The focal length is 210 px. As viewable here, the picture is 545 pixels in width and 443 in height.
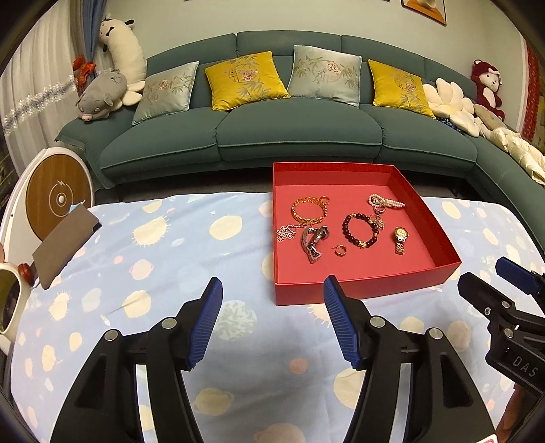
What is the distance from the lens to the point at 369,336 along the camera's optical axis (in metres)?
0.066

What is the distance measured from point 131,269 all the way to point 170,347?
0.894ft

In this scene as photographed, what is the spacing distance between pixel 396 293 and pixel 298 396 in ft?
0.546

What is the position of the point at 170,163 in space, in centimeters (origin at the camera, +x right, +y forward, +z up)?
(-46.5, 83.9, 29.4)

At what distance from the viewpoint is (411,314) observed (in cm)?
20.1

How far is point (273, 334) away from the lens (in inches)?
7.98

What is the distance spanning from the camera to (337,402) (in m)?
0.144

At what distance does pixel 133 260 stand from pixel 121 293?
6.0 centimetres

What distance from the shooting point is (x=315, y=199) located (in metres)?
0.348

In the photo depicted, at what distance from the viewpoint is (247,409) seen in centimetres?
14.3

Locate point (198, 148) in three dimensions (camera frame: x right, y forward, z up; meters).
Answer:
(-0.315, 0.798, 0.338)

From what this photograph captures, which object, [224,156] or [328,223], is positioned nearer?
[328,223]

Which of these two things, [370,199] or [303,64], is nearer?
[370,199]

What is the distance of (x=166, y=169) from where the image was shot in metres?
0.885

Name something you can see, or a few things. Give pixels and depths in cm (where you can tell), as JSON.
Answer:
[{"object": "shallow red box", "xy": [361, 288], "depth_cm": 20.2}, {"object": "small gold ring", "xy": [340, 250]}, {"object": "steel watch band", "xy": [313, 244]}, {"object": "gold bangle", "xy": [307, 211]}, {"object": "brown pouch", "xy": [65, 245]}, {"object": "green sofa", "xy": [259, 133], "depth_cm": 77.3}]

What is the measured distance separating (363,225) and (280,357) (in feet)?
0.755

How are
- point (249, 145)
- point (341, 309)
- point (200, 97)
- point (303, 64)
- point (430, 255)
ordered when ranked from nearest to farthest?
point (341, 309), point (430, 255), point (249, 145), point (303, 64), point (200, 97)

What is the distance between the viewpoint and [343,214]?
330 mm
